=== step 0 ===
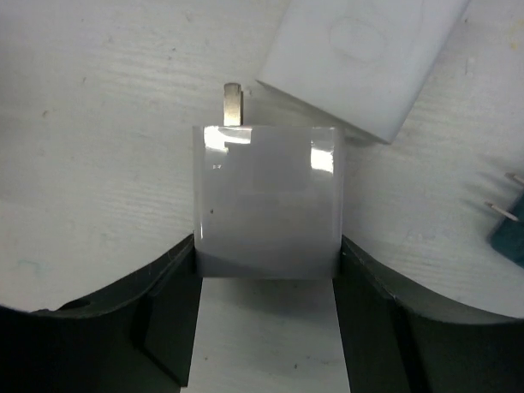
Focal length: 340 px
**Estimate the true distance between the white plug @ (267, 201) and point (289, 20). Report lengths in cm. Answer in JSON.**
{"estimate_cm": 6.1}

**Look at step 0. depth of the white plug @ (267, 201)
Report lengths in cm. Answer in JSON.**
{"estimate_cm": 12.1}

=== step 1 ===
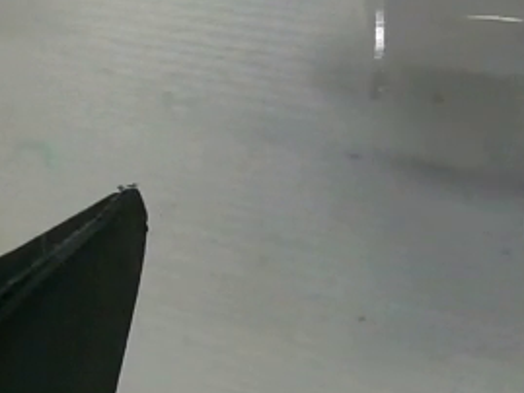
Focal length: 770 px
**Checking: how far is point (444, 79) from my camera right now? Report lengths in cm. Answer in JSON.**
{"estimate_cm": 18.3}

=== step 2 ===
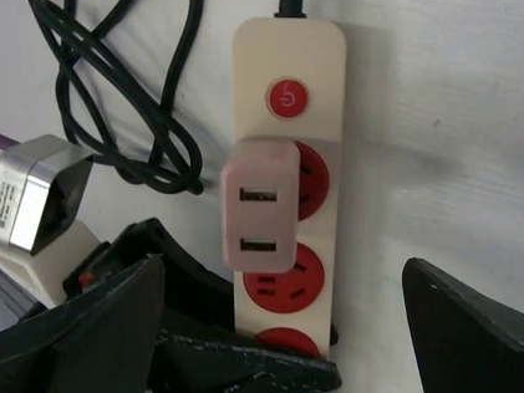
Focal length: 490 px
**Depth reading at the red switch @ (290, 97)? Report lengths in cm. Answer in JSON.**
{"estimate_cm": 19.4}

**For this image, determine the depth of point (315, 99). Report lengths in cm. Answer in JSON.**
{"estimate_cm": 19.4}

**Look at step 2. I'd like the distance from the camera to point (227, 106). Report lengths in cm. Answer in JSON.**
{"estimate_cm": 27.8}

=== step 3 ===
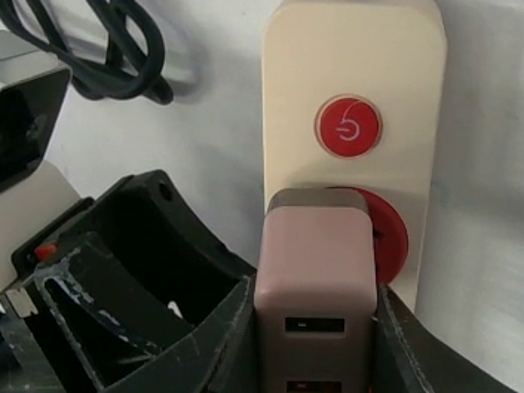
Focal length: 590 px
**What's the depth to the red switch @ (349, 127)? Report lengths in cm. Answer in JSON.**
{"estimate_cm": 14.7}

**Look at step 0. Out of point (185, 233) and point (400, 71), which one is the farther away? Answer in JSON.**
{"estimate": "point (185, 233)"}

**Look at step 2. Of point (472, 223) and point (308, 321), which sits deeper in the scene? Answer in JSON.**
{"estimate": "point (308, 321)"}

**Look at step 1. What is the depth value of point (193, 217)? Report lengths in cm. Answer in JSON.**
{"estimate_cm": 22.7}

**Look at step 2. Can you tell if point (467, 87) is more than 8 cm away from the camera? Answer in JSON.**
{"estimate": true}

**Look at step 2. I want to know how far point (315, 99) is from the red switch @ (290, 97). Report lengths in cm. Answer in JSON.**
{"estimate_cm": 1.0}

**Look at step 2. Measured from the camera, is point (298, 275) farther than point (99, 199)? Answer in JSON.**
{"estimate": false}

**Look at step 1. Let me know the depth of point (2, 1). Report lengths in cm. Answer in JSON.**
{"estimate_cm": 21.8}

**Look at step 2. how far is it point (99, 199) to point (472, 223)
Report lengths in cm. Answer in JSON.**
{"estimate_cm": 31.0}

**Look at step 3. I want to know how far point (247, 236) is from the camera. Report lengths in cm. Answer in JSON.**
{"estimate_cm": 27.4}

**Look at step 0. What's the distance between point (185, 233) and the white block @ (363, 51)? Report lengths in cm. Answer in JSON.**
{"estimate_cm": 11.1}

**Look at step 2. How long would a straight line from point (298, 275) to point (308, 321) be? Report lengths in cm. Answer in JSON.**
{"estimate_cm": 2.6}

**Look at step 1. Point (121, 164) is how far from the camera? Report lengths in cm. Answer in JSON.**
{"estimate_cm": 22.7}

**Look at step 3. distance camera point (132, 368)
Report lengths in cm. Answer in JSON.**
{"estimate_cm": 18.4}

